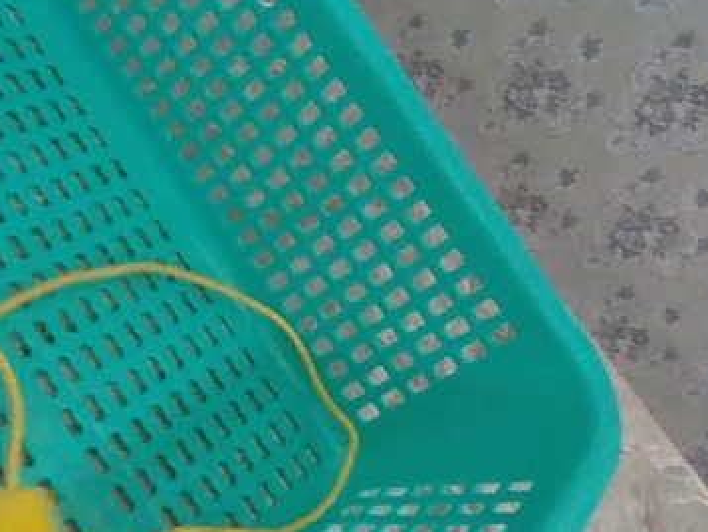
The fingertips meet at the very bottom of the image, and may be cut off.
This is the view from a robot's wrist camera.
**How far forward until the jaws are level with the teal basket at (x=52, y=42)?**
About 24.9 cm, forward only.

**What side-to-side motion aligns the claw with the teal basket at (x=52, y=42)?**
Best guess: 14.2 cm to the left.

